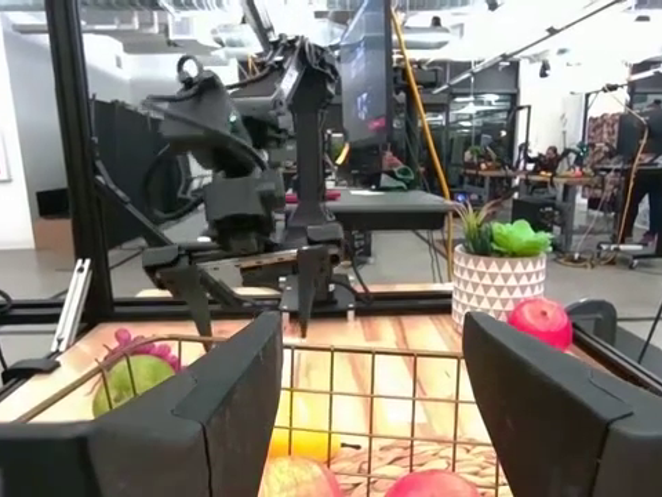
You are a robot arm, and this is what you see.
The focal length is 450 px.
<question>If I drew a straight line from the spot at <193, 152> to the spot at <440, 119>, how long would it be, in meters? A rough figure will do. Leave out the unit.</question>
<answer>5.0</answer>
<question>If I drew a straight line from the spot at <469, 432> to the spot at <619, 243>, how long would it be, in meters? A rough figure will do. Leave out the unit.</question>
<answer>4.5</answer>
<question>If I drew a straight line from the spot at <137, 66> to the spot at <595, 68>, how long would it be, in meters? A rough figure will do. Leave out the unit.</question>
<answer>4.9</answer>
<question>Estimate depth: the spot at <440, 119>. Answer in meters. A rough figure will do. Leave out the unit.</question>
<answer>5.0</answer>
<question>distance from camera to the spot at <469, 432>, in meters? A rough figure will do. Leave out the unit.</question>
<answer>0.4</answer>
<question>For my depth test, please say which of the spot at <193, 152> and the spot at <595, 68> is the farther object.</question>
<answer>spot at <595, 68></answer>
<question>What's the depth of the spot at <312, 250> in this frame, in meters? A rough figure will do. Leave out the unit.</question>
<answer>0.4</answer>
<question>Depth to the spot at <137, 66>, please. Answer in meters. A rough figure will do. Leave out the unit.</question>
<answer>4.6</answer>
